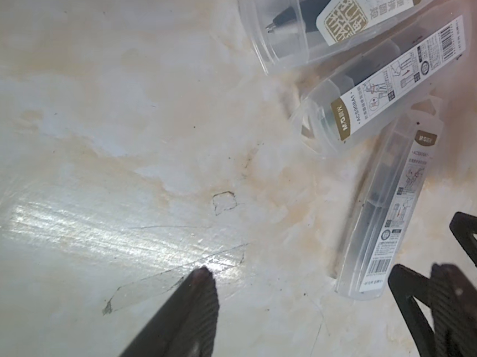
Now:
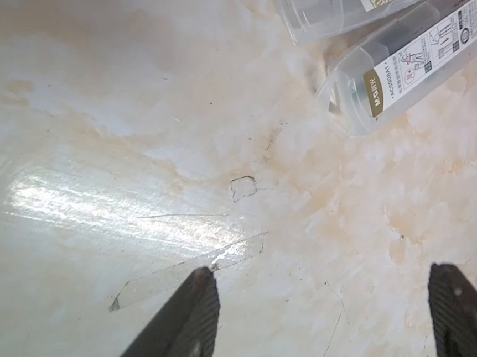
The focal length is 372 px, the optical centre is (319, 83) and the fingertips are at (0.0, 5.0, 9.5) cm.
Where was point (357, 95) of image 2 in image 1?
[325, 121]
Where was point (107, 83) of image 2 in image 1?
[104, 111]
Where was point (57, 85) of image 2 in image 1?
[63, 113]
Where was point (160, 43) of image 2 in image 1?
[150, 76]
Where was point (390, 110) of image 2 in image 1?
[358, 134]
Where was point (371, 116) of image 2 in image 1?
[339, 139]
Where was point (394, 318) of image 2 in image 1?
[375, 331]
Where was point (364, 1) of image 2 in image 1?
[326, 37]
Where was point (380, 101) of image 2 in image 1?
[348, 126]
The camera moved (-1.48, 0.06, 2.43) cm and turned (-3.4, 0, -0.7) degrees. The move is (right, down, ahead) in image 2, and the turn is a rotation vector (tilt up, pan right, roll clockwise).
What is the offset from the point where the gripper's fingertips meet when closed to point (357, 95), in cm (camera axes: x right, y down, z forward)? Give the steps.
In image 1: (325, 121)
Lens distortion: small
Without the rotation = (325, 121) rotated by (3.4, 0, 0.7) degrees = (325, 99)
Disparity in x = 325 - 357 = -32 px
Pixels from centre = 325 - 319 = 6 px
Depth = (focal length * move right - pixels from centre * move ahead) / disparity = (372 * (-1.48) - 6 * 2.43) / (-32) = (-550.56 - 14.58) / (-32) = -565.14 / (-32) = 17.7 cm
Right of the camera = (x - centre x) * depth / focal length = (357 - 319) * 17.7 / 372 = 1.8 cm
Down from the camera = (y - centre y) * depth / focal length = (95 - 83) * 17.7 / 372 = 0.6 cm
Offset = (right, down, depth) - fingertips = (1.8, 0.6, 17.7) - (0.0, 5.0, 9.5) = (1.8, -4.4, 8.2) cm
Between the fingers? no
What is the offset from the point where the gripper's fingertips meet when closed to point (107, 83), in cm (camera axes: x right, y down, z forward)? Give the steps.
In image 1: (104, 111)
Lens distortion: small
Without the rotation = (104, 111) rotated by (3.4, 0, 0.7) degrees = (104, 86)
Disparity in x = 104 - 107 = -3 px, too small to triangulate
Depth ~ 12.7 cm
Right of the camera = (x - centre x) * depth / focal length = (107 - 319) * 12.7 / 372 = -7.2 cm
Down from the camera = (y - centre y) * depth / focal length = (83 - 83) * 12.7 / 372 = 0.0 cm
Offset = (right, down, depth) - fingertips = (-7.2, 0.0, 12.7) - (0.0, 5.0, 9.5) = (-7.2, -5.0, 3.2) cm
Between the fingers? no
